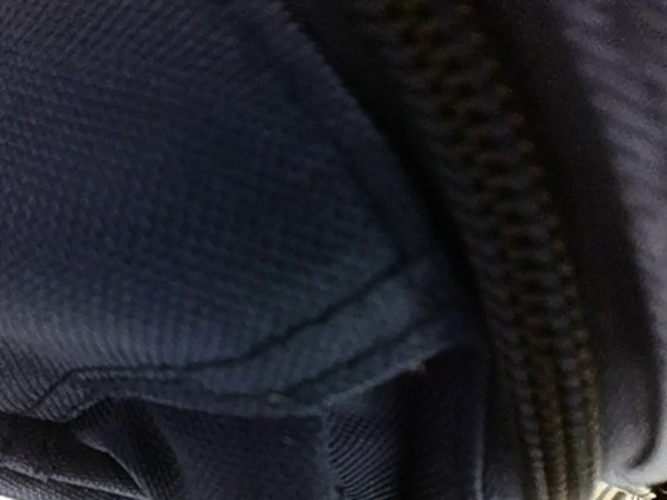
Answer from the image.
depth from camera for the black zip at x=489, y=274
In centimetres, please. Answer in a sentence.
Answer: Relative to the camera, the black zip at x=489, y=274 sits at a depth of 6 cm.
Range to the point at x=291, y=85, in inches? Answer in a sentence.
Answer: The point at x=291, y=85 has a depth from the camera of 2 in.
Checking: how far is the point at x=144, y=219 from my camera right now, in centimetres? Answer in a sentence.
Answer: The point at x=144, y=219 is at a depth of 6 cm.
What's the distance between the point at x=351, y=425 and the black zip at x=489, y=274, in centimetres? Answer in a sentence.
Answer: A straight line from the point at x=351, y=425 to the black zip at x=489, y=274 would be 3 cm long.
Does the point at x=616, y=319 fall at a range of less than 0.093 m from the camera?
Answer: yes
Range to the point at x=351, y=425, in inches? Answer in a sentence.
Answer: From the lens, the point at x=351, y=425 is about 3 in away.
